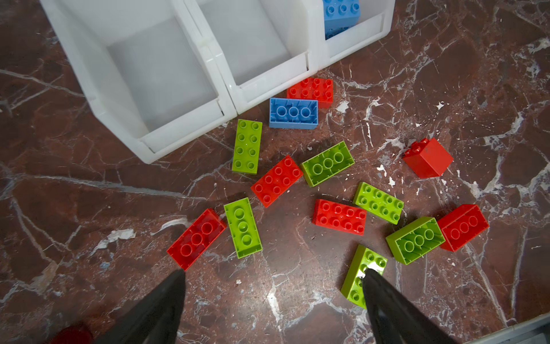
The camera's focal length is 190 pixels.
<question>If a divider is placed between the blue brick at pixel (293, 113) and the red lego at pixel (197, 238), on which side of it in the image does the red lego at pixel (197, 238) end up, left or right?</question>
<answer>Left.</answer>
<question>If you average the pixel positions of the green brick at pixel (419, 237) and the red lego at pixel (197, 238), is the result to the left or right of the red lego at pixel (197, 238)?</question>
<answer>Right.</answer>
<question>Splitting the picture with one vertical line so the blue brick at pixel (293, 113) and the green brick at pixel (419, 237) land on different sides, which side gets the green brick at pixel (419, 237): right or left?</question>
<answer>Right.</answer>
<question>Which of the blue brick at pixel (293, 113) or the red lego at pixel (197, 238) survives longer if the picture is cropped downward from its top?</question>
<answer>The red lego.</answer>
